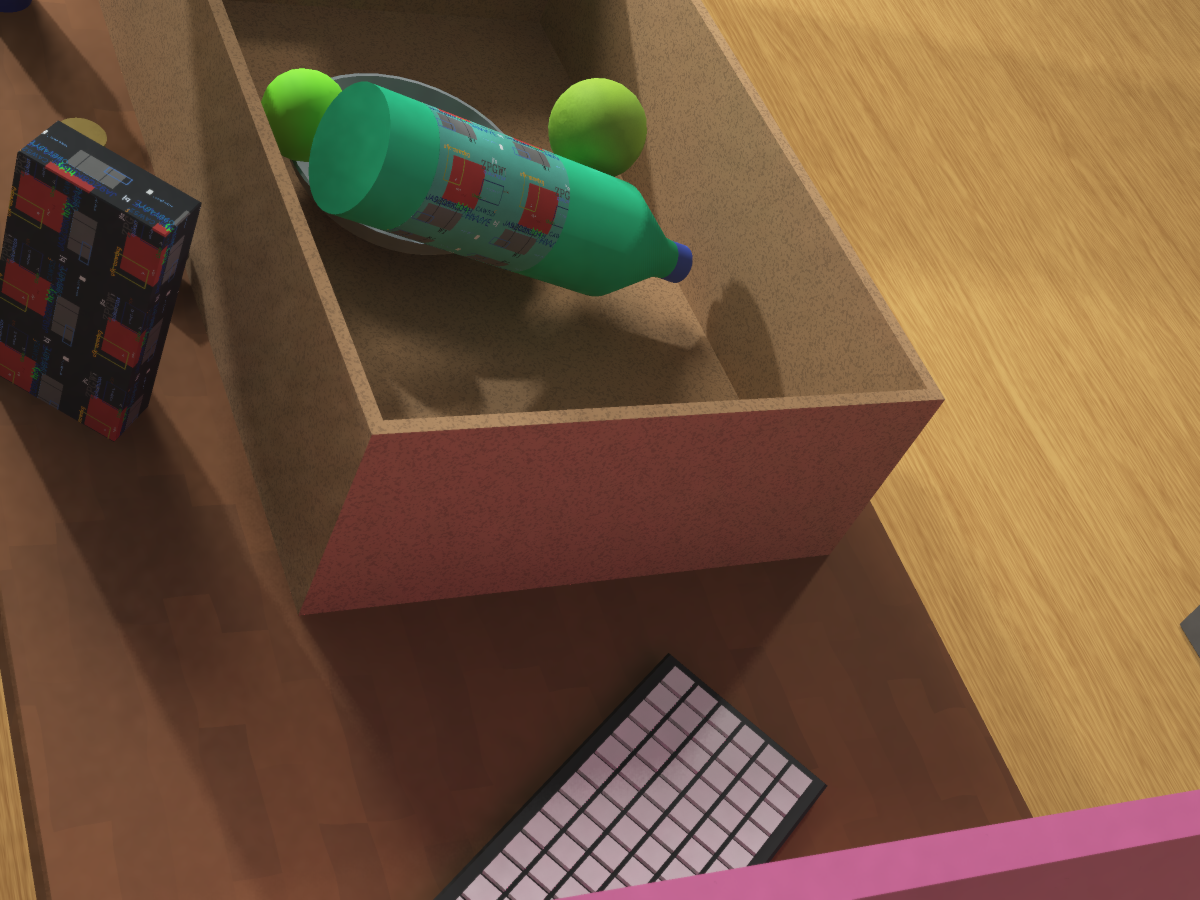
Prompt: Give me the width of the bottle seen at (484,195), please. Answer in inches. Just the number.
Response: 3.3

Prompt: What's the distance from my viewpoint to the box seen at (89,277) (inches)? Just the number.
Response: 39.4

